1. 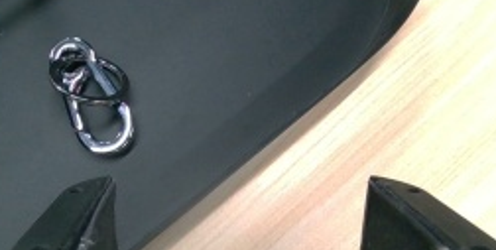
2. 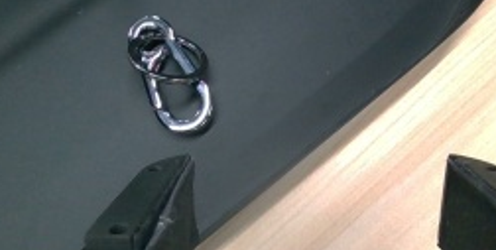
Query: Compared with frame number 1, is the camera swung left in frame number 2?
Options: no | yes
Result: yes
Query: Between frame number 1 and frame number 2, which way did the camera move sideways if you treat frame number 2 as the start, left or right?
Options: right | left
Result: right
